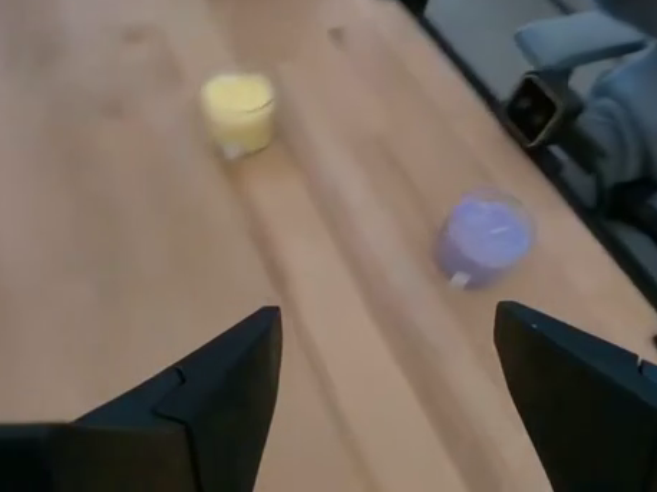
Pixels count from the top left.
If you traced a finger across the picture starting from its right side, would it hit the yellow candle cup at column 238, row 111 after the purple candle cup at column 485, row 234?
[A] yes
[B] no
[A]

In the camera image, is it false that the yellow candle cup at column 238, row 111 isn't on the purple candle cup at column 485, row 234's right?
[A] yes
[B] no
[B]

